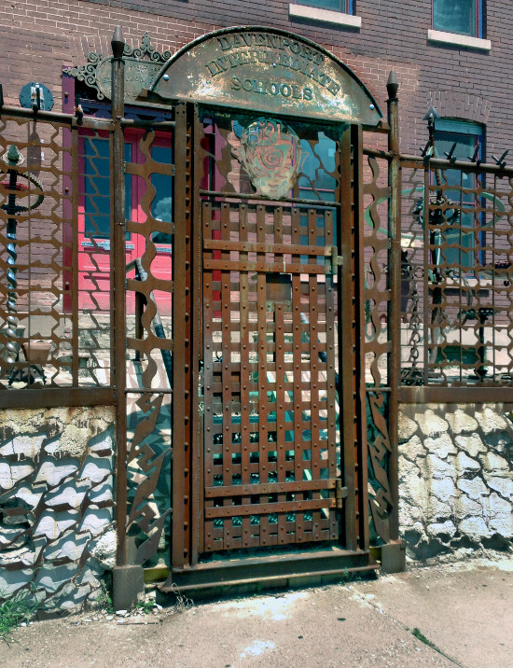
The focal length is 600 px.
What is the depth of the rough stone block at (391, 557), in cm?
419.9
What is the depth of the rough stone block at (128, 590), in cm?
359.4
